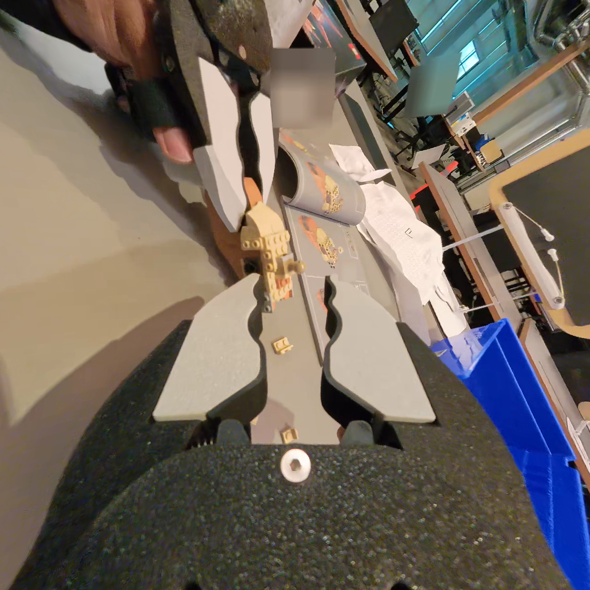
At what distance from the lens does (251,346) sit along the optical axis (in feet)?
0.270

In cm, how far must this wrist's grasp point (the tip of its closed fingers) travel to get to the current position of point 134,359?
10.6

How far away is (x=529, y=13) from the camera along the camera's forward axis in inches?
178.07

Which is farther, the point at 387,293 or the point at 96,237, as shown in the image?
the point at 387,293

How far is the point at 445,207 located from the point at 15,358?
5.999 ft

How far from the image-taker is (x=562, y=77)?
4838 millimetres

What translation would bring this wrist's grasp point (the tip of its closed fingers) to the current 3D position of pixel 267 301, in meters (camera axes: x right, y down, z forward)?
(-0.020, 0.014, 0.036)

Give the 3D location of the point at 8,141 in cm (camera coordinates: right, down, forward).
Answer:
(-16.8, -9.0, 14.5)

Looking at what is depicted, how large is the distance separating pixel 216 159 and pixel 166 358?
121 millimetres

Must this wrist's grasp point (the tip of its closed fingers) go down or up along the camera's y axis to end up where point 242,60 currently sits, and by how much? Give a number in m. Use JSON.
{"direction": "up", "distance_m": 0.133}

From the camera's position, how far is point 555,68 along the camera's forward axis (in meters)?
4.352

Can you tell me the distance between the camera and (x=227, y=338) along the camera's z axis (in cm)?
8.5

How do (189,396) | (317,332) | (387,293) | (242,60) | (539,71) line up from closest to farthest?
(189,396)
(242,60)
(317,332)
(387,293)
(539,71)

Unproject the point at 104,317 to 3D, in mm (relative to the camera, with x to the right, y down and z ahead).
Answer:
(-111, 13, 145)

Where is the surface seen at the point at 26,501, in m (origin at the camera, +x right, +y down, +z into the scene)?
(-0.114, 0.087, 0.105)

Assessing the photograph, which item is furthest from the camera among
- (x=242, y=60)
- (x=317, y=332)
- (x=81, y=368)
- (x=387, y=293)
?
(x=387, y=293)

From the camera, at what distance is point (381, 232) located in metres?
0.395

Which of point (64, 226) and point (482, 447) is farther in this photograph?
point (64, 226)

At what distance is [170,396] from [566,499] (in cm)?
46.9

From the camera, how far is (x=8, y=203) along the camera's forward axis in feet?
0.443

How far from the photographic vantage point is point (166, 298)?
0.558 feet

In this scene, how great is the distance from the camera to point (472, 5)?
15.841 ft

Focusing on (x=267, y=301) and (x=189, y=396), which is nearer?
(x=189, y=396)

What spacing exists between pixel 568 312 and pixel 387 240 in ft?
1.140

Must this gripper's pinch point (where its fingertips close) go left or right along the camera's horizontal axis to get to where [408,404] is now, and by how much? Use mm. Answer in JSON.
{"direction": "right", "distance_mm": 30}

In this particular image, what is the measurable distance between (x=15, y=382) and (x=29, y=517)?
5.7cm
